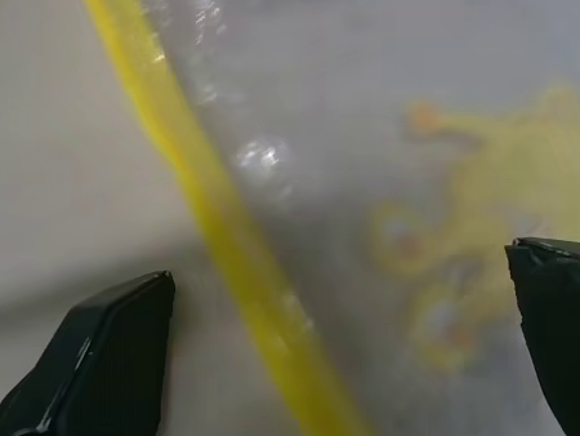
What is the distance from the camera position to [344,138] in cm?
12.4

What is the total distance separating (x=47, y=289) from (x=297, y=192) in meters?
0.06

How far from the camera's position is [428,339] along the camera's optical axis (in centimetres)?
11.2

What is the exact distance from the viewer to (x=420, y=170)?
129mm

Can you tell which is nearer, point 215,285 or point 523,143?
point 215,285

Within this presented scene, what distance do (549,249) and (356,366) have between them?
0.05 m

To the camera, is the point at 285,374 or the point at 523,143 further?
the point at 523,143

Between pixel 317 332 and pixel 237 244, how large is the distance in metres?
0.03

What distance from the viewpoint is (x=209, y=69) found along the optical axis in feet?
0.39

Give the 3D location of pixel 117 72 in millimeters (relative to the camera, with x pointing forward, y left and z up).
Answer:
(116, 39, 33)

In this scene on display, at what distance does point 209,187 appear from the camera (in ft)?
0.37

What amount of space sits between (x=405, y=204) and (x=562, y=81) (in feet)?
0.26

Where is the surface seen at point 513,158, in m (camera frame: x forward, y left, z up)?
(0.142, -0.063, 0.017)

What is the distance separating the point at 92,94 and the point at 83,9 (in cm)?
2.1

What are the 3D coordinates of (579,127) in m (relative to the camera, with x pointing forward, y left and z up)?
(0.156, -0.089, 0.028)

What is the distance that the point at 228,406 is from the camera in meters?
0.10

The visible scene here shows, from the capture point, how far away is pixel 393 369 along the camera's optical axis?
11.0 centimetres

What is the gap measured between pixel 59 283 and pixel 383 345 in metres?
0.07

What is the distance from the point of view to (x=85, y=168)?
10.8 cm

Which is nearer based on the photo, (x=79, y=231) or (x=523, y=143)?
(x=79, y=231)

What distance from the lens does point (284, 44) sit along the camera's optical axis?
127 millimetres
